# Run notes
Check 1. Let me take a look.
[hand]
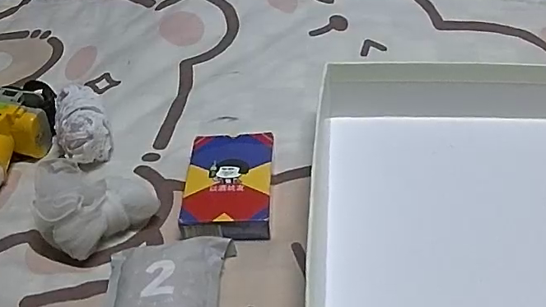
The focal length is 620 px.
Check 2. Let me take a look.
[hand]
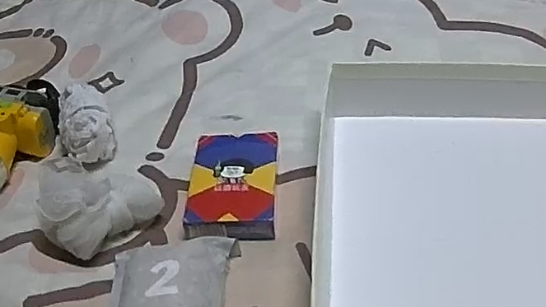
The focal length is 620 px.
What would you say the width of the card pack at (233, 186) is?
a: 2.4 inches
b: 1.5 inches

a

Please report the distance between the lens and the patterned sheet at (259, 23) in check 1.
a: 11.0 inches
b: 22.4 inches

b

